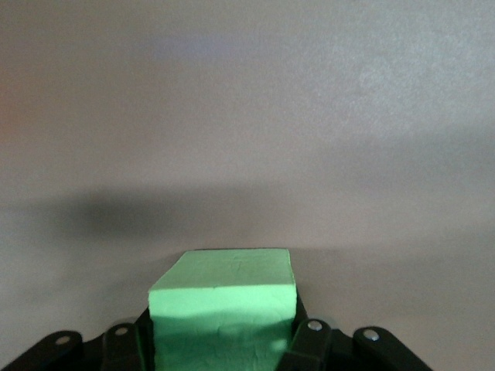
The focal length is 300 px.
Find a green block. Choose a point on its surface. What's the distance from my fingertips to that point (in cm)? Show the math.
Where the fingertips would meet: pixel (229, 295), depth ~ 16.4 cm
Green block: pixel (222, 305), depth ~ 11.9 cm
Ahead = object depth - fingertip depth = 11.9 - 16.4 = -4.5 cm
Right of the fingertips ~ 0.0 cm
Down from the fingertips ~ -1.2 cm
Distance = sqrt(ahead**2 + right**2 + down**2) = sqrt((-4.5)**2 + 0.0**2 + (-1.2)**2) = 4.7 cm
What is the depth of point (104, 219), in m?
0.18
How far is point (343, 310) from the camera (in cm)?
17.7
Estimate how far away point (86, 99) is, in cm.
17.2
